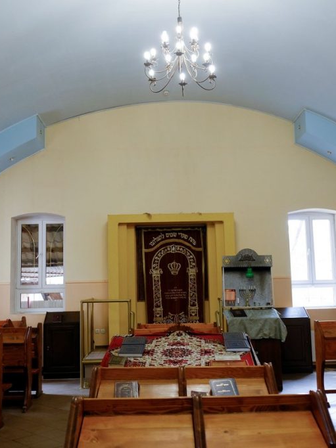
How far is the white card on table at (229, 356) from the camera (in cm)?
428.1
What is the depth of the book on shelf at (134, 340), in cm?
488.5
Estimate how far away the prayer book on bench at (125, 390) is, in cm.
297.5
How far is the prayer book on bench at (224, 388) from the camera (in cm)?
289.1
